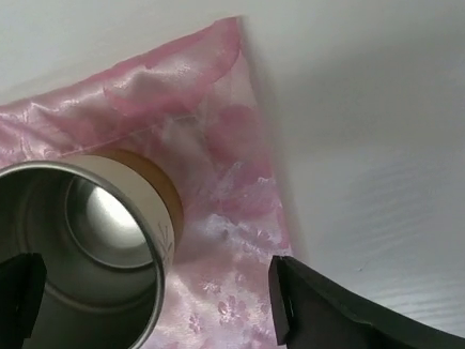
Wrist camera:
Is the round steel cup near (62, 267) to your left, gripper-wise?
yes
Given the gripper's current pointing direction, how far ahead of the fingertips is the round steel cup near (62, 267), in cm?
Something like 2.3 cm.
